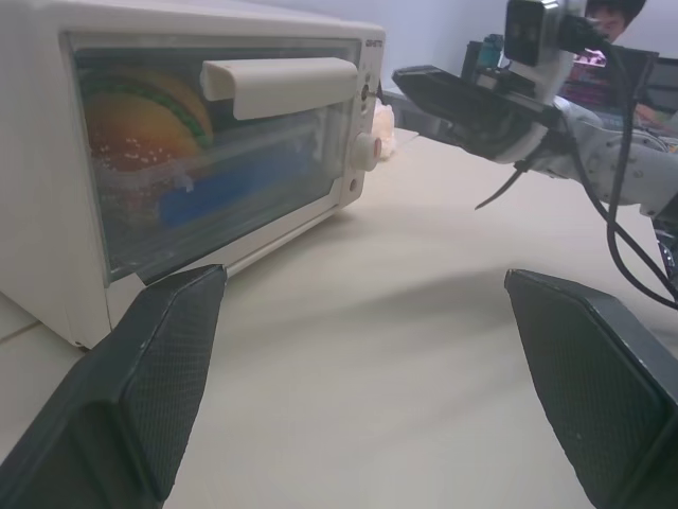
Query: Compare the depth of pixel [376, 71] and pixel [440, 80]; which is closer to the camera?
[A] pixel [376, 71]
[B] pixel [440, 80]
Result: B
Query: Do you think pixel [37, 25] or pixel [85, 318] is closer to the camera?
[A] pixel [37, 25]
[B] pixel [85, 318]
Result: A
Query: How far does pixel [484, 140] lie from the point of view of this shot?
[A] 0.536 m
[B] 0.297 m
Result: B
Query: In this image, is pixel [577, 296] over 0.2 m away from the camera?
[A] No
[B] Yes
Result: A
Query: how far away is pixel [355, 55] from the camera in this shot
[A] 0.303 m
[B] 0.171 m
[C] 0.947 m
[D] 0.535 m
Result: A
